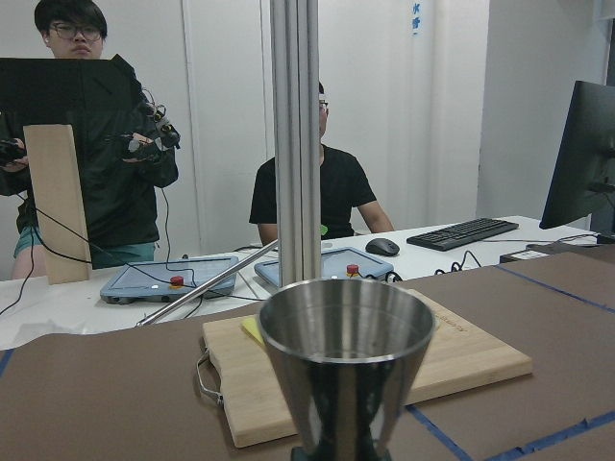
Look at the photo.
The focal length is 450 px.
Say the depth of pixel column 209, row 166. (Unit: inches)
99.1 in
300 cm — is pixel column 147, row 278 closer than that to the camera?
Yes
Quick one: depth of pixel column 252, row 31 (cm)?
245.1 cm
